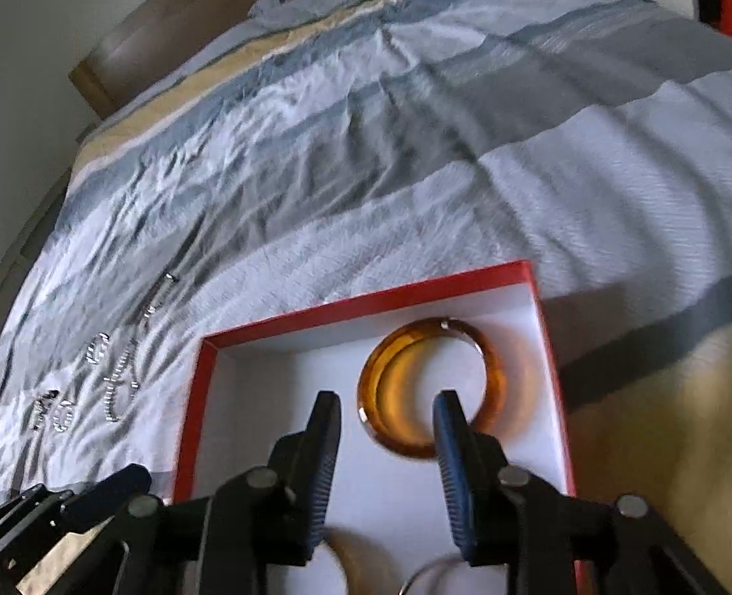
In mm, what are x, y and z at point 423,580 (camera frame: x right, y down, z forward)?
(25, 130, 149)

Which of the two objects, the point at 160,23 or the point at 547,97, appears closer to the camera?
the point at 547,97

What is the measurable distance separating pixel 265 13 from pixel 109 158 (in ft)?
2.487

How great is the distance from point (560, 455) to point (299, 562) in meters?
0.131

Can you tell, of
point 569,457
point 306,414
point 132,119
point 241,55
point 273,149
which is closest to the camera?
point 569,457

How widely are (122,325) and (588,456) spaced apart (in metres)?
0.462

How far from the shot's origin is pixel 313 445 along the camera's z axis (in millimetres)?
94

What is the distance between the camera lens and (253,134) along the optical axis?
0.577 m

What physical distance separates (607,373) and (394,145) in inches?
10.71

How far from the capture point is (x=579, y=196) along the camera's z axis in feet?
0.722

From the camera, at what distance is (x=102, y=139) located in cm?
123.6

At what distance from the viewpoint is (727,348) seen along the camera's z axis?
4.88 inches

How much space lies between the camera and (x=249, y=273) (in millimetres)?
337

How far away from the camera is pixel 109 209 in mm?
778

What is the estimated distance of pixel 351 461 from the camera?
0.199 metres

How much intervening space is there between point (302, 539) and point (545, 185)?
9.75 inches

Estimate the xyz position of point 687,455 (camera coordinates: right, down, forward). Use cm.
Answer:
(13.3, 6.6, 11.7)

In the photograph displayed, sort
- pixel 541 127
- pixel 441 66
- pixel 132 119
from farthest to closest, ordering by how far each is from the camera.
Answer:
pixel 132 119
pixel 441 66
pixel 541 127

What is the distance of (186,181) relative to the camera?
23.32 inches

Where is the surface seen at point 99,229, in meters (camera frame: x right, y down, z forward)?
(-0.585, -0.146, 0.727)

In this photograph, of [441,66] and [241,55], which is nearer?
[441,66]

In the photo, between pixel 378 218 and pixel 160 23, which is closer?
pixel 378 218

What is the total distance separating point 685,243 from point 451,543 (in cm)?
19.4
